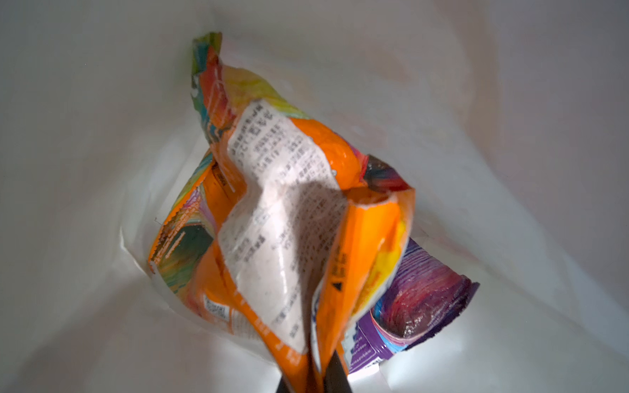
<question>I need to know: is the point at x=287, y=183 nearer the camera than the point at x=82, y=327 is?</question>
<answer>yes</answer>
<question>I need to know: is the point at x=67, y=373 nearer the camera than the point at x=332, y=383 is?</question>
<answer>no</answer>
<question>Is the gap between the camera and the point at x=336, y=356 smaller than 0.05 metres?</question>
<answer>no</answer>
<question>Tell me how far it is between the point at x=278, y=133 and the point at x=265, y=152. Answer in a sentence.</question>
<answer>The distance from the point at x=278, y=133 to the point at x=265, y=152 is 0.006 metres.</answer>
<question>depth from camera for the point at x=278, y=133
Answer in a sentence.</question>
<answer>Judging by eye, the point at x=278, y=133 is 0.071 metres from the camera.</answer>
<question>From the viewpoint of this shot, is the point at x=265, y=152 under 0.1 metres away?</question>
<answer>yes</answer>
